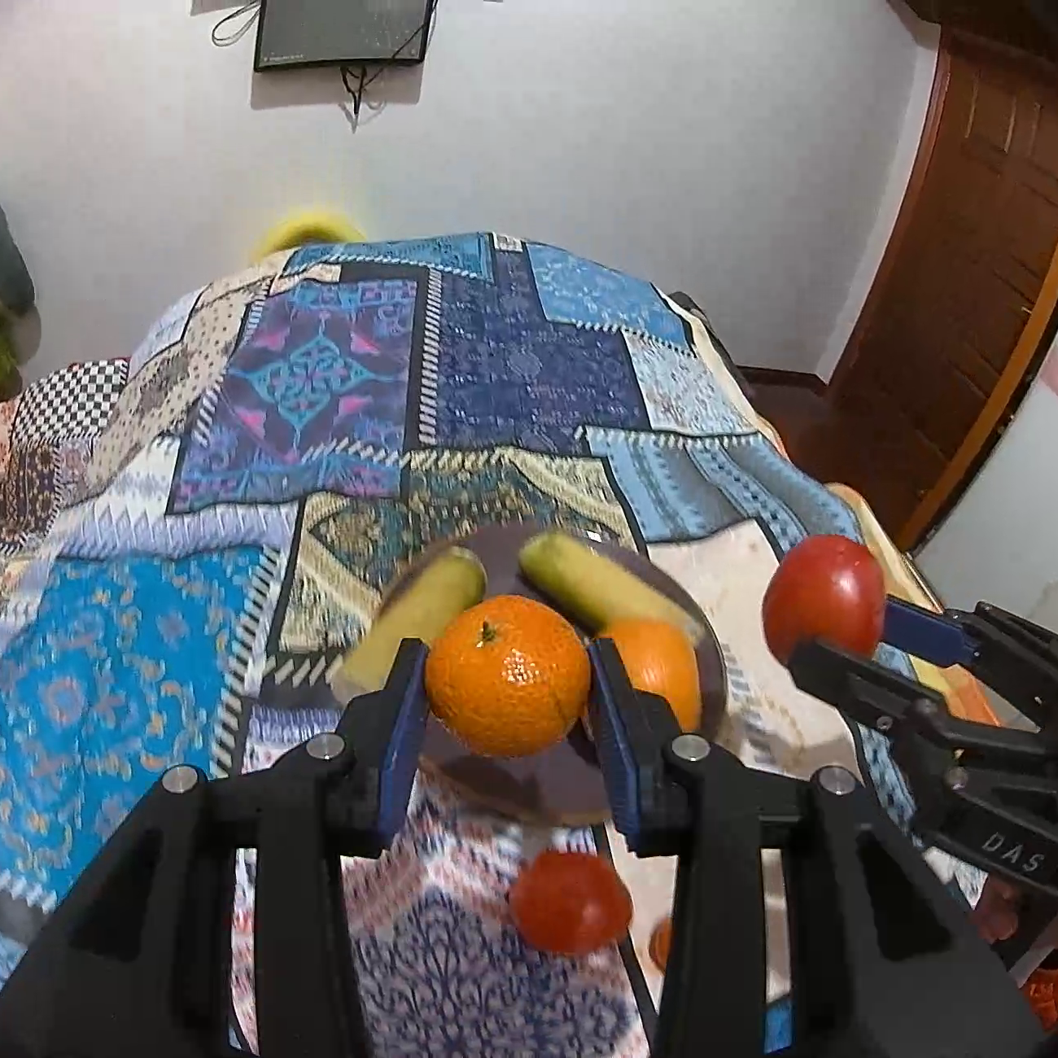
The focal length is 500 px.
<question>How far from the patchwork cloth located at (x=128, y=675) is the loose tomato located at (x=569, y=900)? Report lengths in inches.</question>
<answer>About 10.0 in apart.</answer>
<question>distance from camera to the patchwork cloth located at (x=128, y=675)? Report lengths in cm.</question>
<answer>About 21.4 cm.</answer>
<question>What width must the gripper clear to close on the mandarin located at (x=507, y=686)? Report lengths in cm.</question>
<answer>Just about 3.5 cm.</answer>
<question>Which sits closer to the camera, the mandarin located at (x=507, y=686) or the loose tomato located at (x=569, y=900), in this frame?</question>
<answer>The closer one is the mandarin.</answer>
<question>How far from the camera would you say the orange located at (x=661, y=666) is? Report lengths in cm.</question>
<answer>Depth: 20.2 cm.</answer>
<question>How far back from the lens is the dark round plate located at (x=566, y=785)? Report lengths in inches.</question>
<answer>It's 8.2 in away.</answer>
